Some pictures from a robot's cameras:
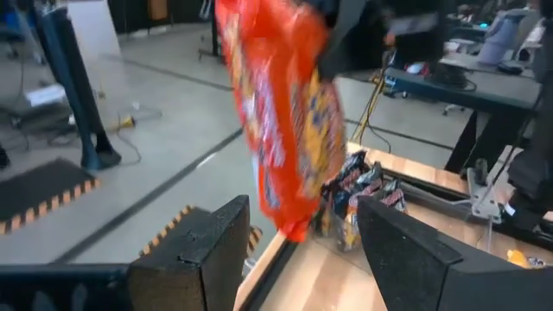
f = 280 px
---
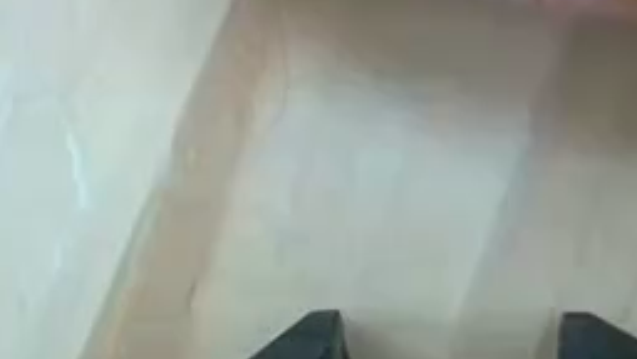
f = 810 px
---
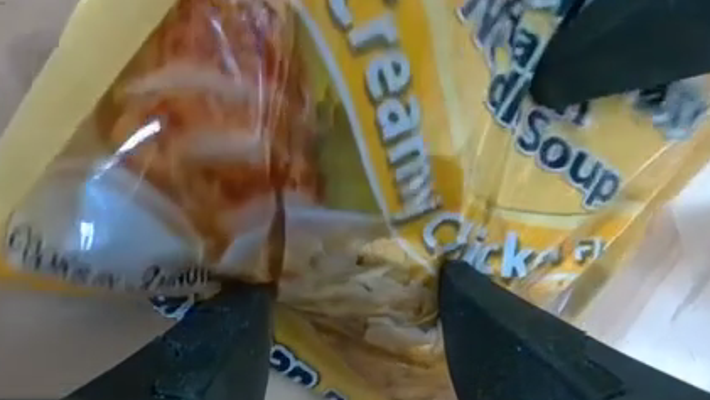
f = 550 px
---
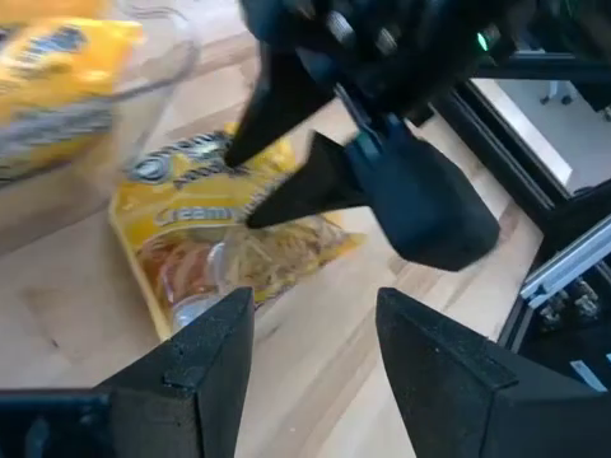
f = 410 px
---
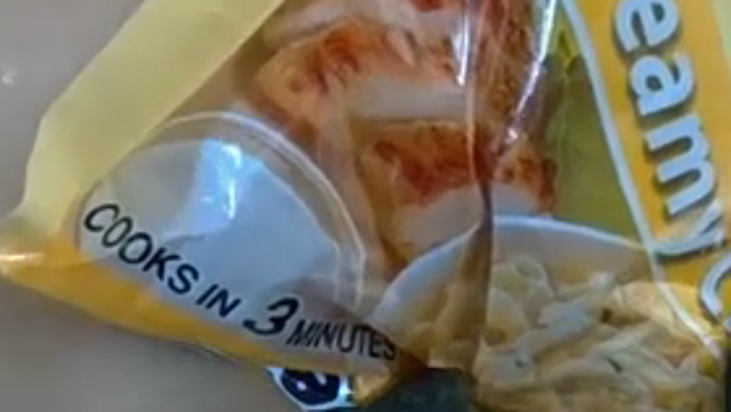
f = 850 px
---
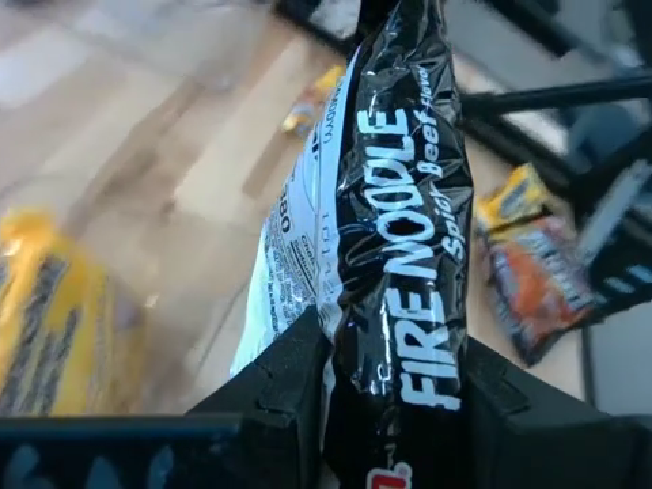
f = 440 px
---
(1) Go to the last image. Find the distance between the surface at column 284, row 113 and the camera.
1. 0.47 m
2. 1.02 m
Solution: 1.
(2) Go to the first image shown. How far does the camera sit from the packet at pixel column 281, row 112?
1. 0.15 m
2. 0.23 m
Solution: 1.
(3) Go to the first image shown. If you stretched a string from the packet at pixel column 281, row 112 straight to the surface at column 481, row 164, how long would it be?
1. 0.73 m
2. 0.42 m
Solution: 1.
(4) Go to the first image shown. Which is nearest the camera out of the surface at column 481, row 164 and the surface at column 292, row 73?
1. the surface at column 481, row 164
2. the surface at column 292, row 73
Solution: 2.
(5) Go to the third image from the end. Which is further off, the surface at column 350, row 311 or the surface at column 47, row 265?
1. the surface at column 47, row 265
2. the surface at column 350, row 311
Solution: 2.
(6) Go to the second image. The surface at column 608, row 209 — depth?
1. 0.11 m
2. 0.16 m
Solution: 1.
